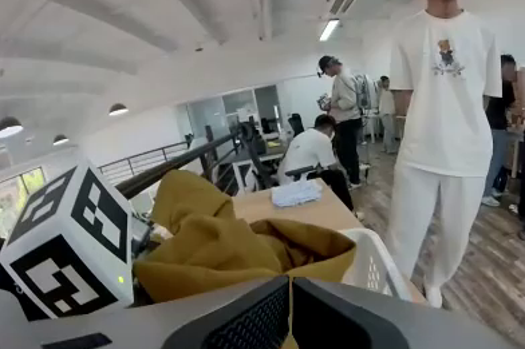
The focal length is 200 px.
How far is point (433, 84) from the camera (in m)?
0.58
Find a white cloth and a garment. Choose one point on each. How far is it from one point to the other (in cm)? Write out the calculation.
White cloth: at (445, 59), depth ≈ 52.2 cm
Garment: at (308, 150), depth ≈ 163.9 cm
Difference in the image plane ≈ 41.4 cm
Depth difference = 163.9 − 52.2 = 111.7 cm
Distance = √(difference in the image plane² + depth difference²) = √(41.4² + 111.7²) = 119.1 cm
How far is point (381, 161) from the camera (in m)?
3.48
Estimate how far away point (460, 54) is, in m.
0.49
